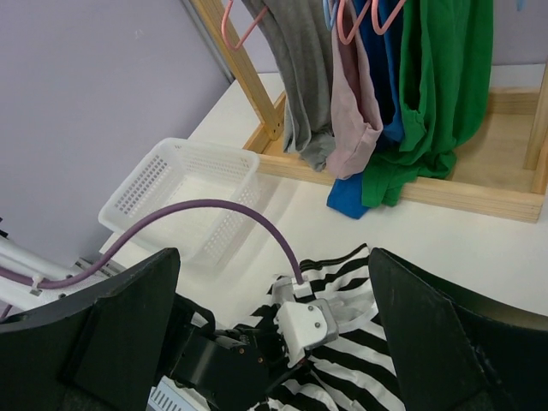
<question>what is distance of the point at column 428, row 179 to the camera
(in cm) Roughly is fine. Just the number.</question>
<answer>54</answer>
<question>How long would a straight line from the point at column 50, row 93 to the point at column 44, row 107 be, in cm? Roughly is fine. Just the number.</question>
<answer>3</answer>
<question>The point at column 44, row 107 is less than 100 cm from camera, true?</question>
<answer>Yes</answer>
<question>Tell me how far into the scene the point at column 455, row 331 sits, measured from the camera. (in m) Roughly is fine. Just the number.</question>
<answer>0.08</answer>
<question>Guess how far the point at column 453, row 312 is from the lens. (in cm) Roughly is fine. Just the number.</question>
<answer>8</answer>
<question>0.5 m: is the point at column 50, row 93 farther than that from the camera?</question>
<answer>Yes</answer>
